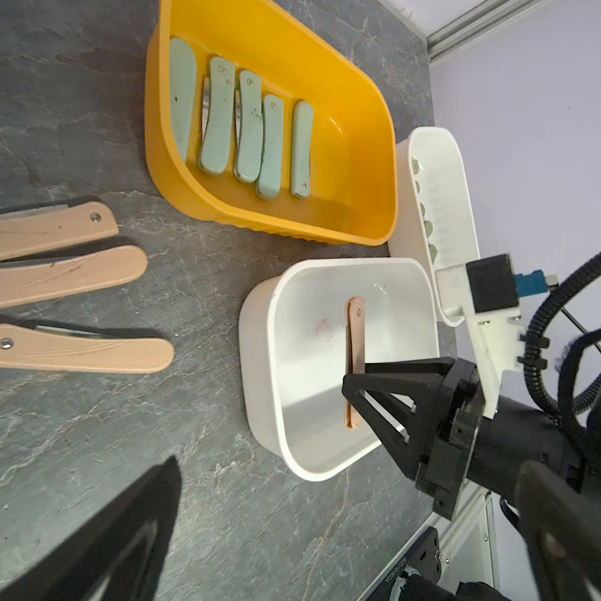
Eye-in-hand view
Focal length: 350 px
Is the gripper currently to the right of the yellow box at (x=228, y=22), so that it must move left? Yes.
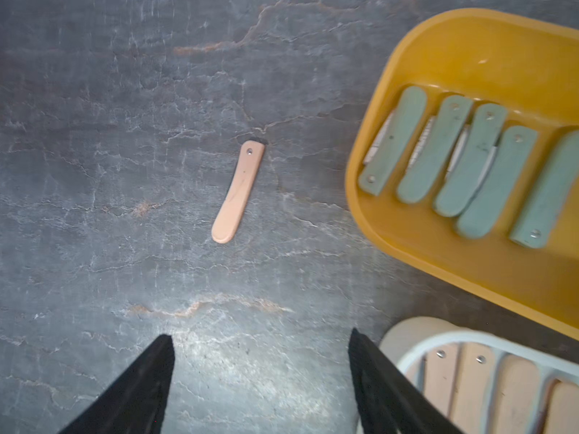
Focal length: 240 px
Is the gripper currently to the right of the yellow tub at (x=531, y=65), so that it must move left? No.
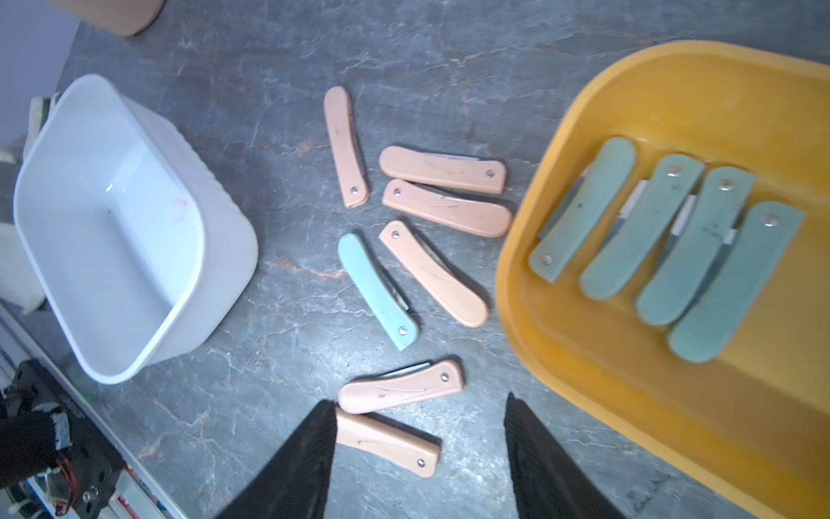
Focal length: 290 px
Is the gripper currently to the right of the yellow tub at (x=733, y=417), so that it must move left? No.
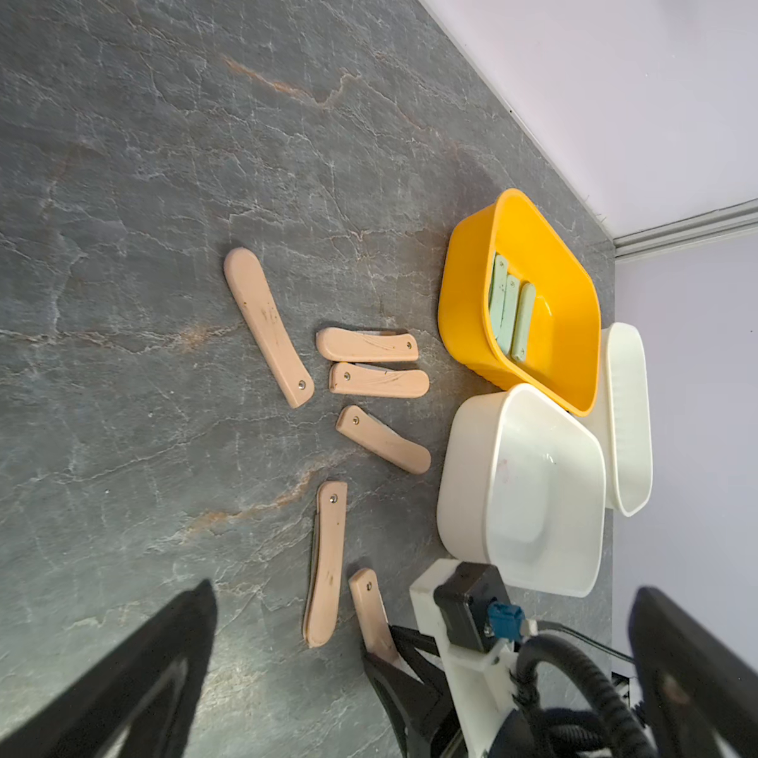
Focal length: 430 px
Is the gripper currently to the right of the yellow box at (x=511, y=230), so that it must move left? No.
